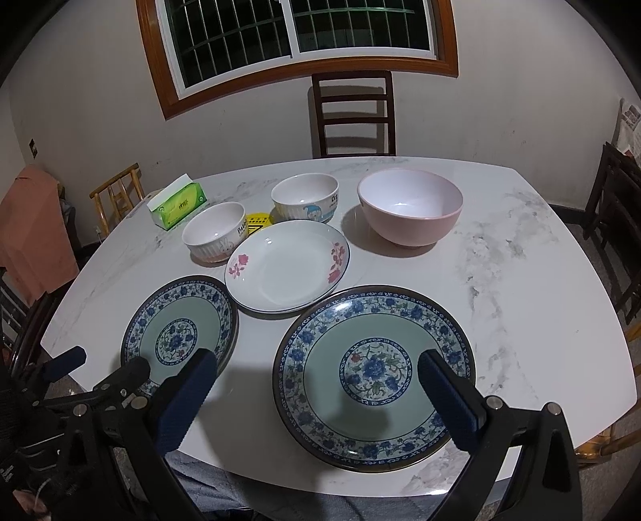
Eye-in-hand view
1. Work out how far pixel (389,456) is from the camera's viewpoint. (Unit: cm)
That's 15.9 centimeters.
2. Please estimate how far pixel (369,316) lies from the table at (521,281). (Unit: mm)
They're about 241 millimeters apart.
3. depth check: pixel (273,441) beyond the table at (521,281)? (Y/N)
N
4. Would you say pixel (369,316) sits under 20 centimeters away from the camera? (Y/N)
N
